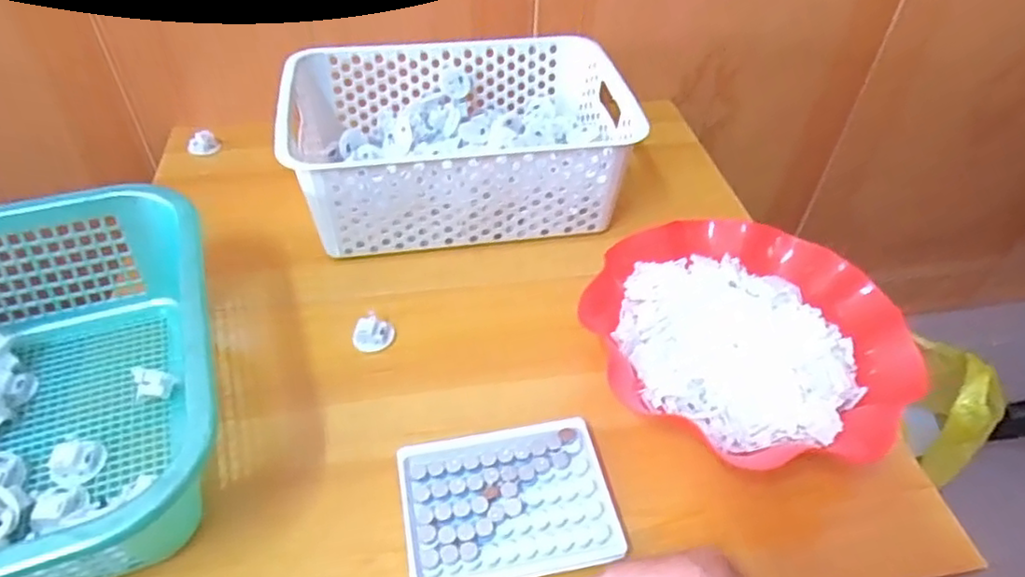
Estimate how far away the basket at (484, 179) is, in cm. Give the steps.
Endpoints: (274, 153), (649, 134)
True size: about 36.3 cm
Size in the image = sqrt((649 - 274)^2 + (153 - 134)^2) = 375 px
Focal length: about 650 px
Distance = focal length * true size / size in the image = 650 * 36.3 / 375 = 62.9 cm
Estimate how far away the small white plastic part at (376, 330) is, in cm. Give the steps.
Endpoints: (352, 332), (395, 332)
True size: about 3.5 cm
Size in the image = 395 - 352 = 43 px
Distance = focal length * true size / size in the image = 650 * 3.5 / 43 = 52.9 cm
